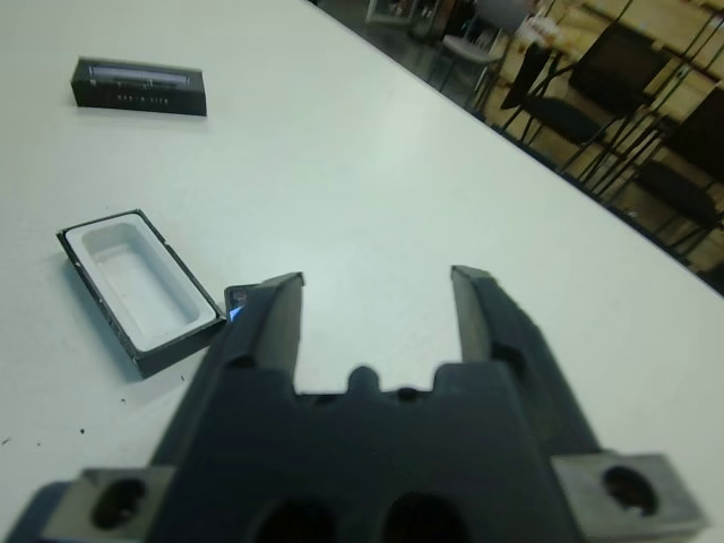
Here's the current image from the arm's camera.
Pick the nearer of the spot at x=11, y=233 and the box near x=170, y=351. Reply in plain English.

The box near x=170, y=351 is closest.

